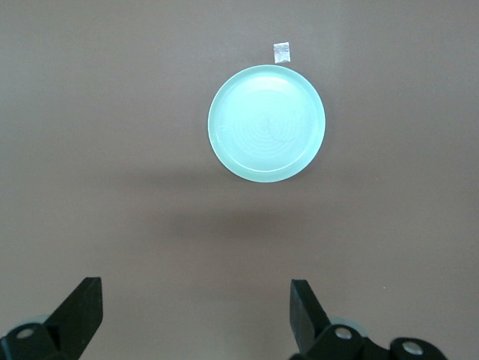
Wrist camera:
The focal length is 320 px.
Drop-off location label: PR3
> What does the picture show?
A round, pale turquoise plate sits on a plain brownish-grey surface near a small whitish square, with two black gripper fingers at the bottom edge.
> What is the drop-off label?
The drop-off label is PR3.
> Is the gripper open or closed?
It is open.
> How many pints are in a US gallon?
There are 8 US pints in a US gallon.
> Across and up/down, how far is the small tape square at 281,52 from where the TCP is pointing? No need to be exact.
109 millimetres right, then 207 millimetres up
